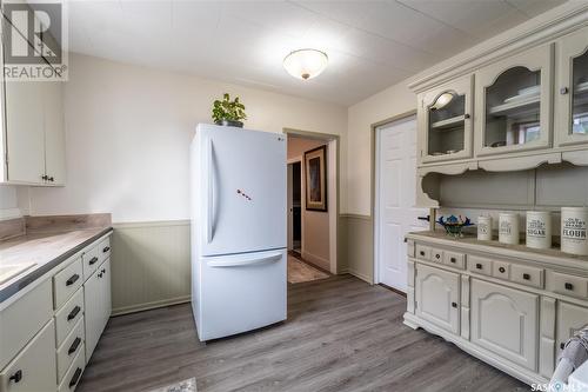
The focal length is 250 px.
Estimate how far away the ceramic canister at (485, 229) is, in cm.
185.4
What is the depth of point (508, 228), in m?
1.706
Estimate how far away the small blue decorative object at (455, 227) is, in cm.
202.0
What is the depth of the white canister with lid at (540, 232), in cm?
154.3
